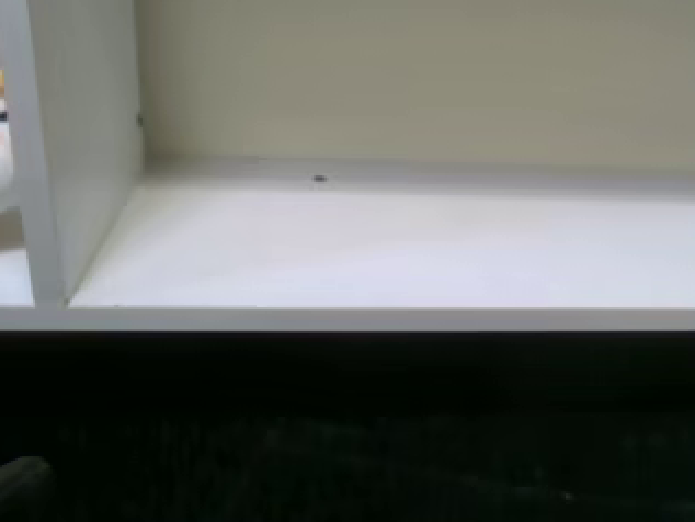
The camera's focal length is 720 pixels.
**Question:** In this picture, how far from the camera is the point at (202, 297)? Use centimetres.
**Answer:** 32.0 centimetres

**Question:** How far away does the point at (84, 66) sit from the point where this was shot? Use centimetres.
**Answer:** 33.1 centimetres

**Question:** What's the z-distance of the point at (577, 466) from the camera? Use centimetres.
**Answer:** 36.2 centimetres

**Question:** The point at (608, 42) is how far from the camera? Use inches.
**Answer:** 17.8 inches

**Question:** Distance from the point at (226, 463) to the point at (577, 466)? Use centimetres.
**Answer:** 17.8 centimetres

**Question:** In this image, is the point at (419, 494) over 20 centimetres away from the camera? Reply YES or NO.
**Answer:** YES

